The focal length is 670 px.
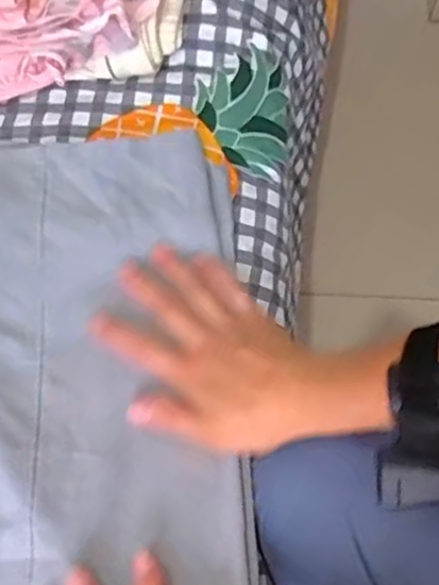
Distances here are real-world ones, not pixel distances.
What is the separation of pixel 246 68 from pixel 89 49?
0.124 metres

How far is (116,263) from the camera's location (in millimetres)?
477

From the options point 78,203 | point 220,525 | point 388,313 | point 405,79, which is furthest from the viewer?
point 405,79

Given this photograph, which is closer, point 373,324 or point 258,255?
point 258,255

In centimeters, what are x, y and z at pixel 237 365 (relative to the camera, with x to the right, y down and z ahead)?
(1.2, 4.7, 42.7)

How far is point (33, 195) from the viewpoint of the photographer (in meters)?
0.491

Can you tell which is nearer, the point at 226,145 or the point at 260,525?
the point at 260,525

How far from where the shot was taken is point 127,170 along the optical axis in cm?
49.8

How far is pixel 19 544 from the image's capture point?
0.397m

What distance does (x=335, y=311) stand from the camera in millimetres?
926

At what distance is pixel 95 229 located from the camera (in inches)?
18.96

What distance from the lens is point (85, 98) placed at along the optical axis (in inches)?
21.18

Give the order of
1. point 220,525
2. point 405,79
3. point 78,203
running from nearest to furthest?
1. point 220,525
2. point 78,203
3. point 405,79

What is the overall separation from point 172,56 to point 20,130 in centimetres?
13.7

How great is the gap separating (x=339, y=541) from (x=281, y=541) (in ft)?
0.132

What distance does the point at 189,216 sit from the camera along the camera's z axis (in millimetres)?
487

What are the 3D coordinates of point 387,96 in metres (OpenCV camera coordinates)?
(0.304, -0.351, 1.251)

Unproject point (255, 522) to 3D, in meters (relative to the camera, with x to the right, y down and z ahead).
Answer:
(0.024, 0.151, 0.425)

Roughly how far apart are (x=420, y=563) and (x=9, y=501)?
255mm

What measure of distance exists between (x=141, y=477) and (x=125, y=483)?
0.036 ft

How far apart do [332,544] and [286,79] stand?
0.391 meters

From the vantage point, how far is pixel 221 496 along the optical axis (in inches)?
16.72

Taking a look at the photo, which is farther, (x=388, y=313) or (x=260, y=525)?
(x=388, y=313)
